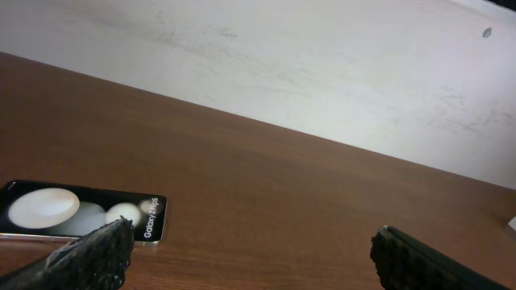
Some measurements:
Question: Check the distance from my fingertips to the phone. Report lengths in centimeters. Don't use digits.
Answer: twenty-seven centimetres

